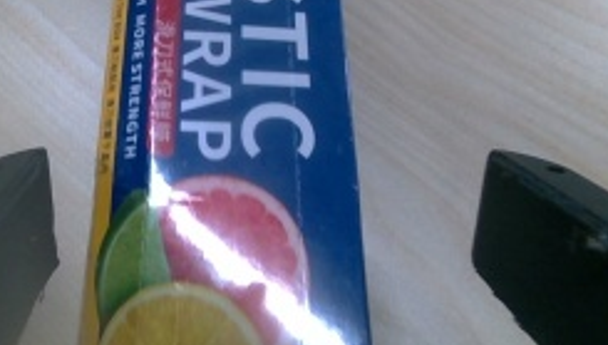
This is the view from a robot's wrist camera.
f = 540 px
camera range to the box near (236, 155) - 0.102 m.
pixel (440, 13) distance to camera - 0.180 m.
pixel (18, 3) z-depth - 0.164 m.
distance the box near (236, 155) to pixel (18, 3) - 0.115 m.
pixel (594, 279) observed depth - 0.079 m.
